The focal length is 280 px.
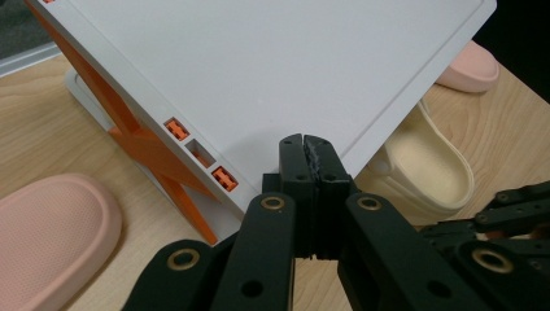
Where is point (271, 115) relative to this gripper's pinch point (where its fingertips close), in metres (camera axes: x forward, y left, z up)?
(0.008, 0.012, 0.023)

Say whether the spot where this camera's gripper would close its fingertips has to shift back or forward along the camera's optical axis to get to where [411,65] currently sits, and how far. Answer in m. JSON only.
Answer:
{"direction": "forward", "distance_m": 0.036}

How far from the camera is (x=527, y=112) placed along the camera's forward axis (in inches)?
17.07

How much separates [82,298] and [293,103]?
0.743 ft

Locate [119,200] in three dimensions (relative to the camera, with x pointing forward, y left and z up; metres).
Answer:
(0.252, 0.138, -0.041)

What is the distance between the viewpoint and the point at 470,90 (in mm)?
412

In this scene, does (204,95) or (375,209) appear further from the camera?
(204,95)

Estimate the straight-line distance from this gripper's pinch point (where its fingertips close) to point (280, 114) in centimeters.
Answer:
2.7

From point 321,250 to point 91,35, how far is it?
0.405ft

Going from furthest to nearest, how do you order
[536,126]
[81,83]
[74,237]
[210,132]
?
[536,126] > [81,83] > [74,237] > [210,132]

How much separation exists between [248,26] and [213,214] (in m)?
0.17

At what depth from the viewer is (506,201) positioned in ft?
0.68

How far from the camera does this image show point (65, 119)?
0.27 m

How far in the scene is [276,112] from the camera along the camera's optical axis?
12.2 centimetres

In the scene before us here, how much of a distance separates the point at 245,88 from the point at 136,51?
0.05 meters

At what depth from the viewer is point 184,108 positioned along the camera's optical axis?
114mm

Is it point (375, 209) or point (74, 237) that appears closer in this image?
point (375, 209)

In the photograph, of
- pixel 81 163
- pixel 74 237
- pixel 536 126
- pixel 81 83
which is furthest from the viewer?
pixel 536 126

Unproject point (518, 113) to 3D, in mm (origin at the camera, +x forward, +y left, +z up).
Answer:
(428, -376, 64)

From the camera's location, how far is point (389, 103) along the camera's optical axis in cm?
13.7

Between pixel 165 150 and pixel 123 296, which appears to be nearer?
pixel 165 150

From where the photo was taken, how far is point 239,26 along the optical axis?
0.13m

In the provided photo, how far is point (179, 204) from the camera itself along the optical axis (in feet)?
0.68

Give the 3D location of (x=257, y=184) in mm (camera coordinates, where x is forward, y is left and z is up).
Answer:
(97, 6, -10)

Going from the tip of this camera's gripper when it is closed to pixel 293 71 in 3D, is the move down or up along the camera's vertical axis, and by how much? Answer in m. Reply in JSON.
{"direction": "up", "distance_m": 0.046}

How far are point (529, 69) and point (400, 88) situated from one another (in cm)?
61.5

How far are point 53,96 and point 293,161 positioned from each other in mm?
303
